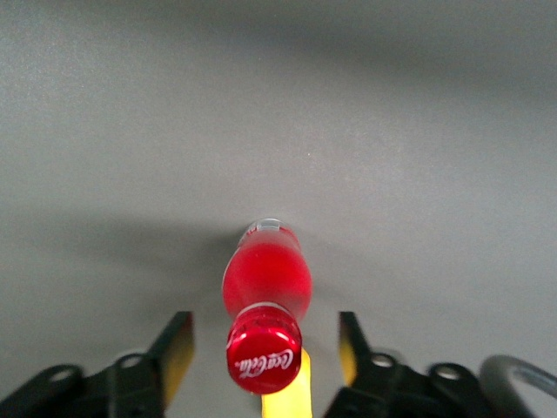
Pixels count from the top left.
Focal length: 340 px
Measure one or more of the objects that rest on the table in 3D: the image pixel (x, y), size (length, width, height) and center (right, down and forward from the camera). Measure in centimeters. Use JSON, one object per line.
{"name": "red Coca-Cola bottle", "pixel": [266, 289], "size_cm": [4.2, 3.3, 18.7], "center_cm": [-0.8, 3.5, 19.8]}

